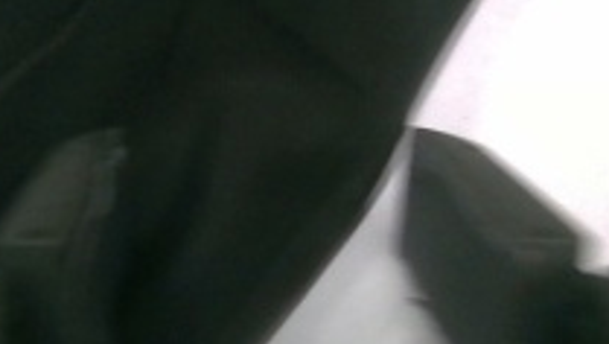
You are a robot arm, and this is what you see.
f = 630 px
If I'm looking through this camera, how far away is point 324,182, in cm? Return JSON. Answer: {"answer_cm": 9.7}
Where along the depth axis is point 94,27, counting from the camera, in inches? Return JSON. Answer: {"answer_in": 4.3}
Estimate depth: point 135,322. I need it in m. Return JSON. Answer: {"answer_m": 0.088}
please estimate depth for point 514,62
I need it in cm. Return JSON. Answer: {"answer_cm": 12.7}
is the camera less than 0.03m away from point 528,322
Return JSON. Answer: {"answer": false}
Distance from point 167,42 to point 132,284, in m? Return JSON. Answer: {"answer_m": 0.044}
